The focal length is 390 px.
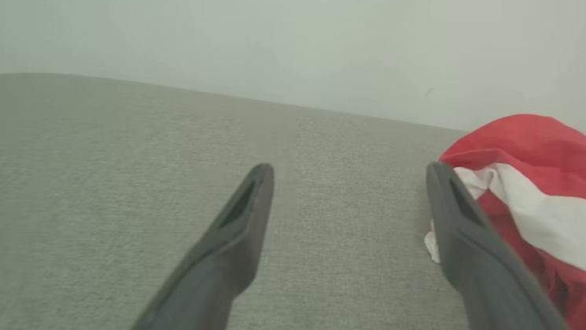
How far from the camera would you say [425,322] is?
217mm

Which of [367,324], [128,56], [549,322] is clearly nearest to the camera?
[549,322]

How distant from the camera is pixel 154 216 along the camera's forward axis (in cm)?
26.3

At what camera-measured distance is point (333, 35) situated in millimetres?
589

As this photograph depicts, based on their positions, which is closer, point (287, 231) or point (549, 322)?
point (549, 322)

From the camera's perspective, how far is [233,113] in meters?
0.413

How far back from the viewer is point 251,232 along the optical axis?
0.088 m

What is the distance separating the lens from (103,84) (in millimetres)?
451

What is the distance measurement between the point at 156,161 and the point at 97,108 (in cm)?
11.6

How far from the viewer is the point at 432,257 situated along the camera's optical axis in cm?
25.7

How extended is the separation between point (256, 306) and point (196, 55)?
0.478m

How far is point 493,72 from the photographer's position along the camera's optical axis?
612 millimetres

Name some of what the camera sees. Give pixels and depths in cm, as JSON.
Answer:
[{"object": "garment", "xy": [574, 235], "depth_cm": 17.0}]

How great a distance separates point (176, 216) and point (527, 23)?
2.004 ft

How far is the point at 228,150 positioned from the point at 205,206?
78mm

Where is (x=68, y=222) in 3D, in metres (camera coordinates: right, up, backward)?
(-0.137, -0.035, -0.252)

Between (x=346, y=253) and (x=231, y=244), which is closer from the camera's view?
(x=231, y=244)

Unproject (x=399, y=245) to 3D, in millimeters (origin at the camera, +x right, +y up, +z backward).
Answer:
(75, -57, -264)
